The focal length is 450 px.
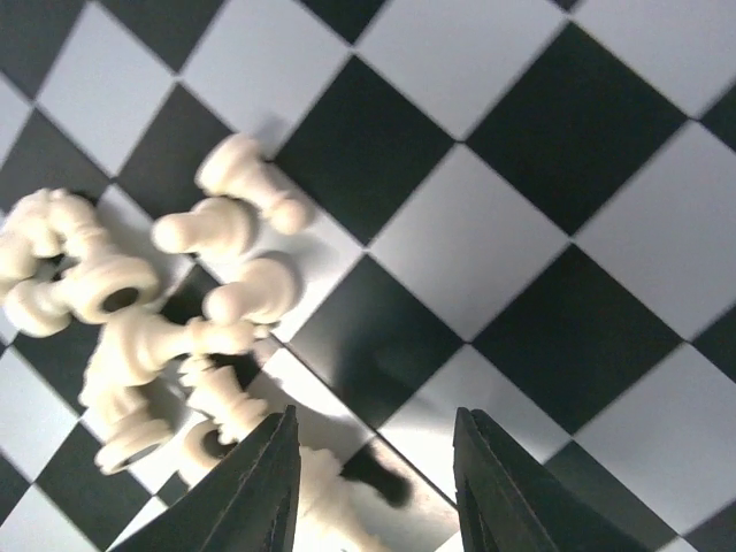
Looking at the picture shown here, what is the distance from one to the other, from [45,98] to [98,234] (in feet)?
0.137

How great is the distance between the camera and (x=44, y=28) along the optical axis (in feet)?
0.382

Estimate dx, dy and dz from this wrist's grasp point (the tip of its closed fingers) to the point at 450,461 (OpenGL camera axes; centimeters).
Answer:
(1.8, -1.1, -1.2)

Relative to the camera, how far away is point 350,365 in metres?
0.110

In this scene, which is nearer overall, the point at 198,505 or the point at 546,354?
the point at 198,505

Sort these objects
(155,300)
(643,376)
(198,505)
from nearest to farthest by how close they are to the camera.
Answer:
(198,505) → (643,376) → (155,300)

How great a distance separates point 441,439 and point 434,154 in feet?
0.218

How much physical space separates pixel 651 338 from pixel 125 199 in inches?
5.11

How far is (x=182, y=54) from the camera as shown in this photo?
109 millimetres

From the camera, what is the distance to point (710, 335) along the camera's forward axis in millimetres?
91

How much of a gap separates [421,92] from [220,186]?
0.158ft

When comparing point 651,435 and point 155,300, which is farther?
point 155,300

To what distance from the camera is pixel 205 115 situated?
10.9 centimetres

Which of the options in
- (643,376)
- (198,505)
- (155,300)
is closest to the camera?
(198,505)

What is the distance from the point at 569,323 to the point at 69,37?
14.2cm

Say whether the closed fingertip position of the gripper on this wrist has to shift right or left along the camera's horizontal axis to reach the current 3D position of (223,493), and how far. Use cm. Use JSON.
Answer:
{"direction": "left", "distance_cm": 2.1}

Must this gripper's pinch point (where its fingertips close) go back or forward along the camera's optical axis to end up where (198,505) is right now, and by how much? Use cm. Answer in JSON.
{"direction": "back", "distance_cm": 3.9}

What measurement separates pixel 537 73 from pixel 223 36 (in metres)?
0.072

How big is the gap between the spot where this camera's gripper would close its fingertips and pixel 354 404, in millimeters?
17

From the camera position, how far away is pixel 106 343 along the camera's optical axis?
0.342 ft

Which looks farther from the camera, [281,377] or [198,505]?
[281,377]

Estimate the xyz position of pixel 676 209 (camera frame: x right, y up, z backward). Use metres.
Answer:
(0.063, 0.014, -0.089)

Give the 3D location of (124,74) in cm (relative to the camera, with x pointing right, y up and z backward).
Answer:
(-6.1, 5.2, -11.3)

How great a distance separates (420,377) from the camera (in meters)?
0.106

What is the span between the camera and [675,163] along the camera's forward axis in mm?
88

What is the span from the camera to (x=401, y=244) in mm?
103

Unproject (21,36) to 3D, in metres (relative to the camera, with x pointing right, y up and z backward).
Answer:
(-0.091, 0.064, -0.119)
